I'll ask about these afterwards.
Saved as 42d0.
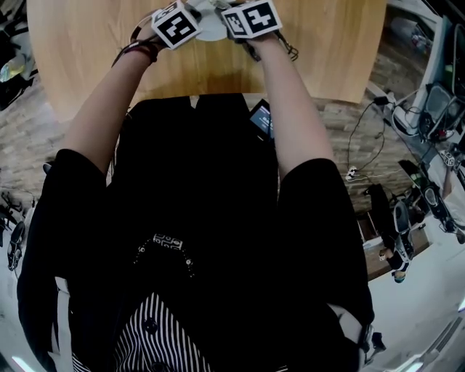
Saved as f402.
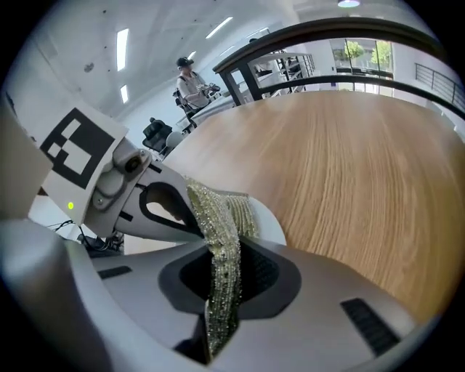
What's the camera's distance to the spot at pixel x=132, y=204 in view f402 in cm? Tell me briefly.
8.6 centimetres from the camera.
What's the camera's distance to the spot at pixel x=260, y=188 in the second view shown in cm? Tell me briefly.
Roughly 15.6 centimetres from the viewpoint.
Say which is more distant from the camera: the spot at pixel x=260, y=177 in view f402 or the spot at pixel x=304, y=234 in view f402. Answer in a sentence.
The spot at pixel x=260, y=177 in view f402 is deeper.
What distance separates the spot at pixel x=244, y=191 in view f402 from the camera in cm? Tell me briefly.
Roughly 16.5 centimetres from the viewpoint.
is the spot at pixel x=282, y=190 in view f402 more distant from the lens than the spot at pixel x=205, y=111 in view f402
no
